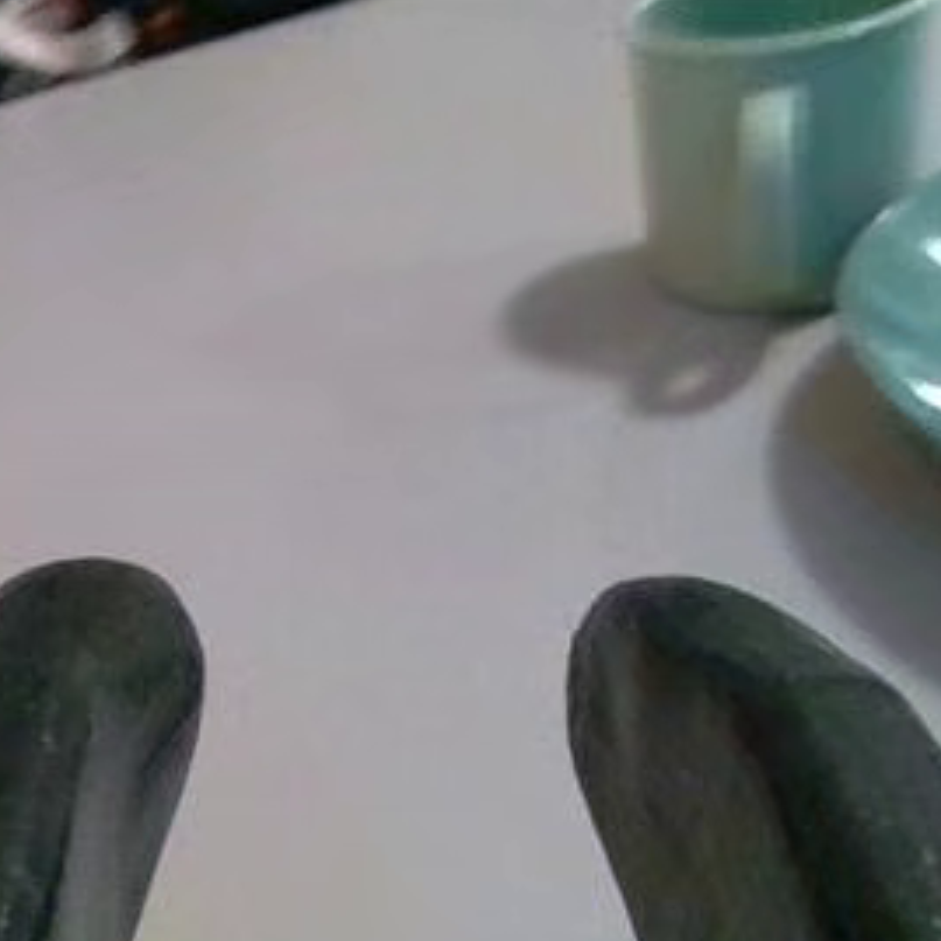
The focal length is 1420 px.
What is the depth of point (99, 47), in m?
0.85
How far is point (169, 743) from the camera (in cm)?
9.2
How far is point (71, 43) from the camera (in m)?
0.85
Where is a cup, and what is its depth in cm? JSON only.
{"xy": [778, 124], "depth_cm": 35.4}
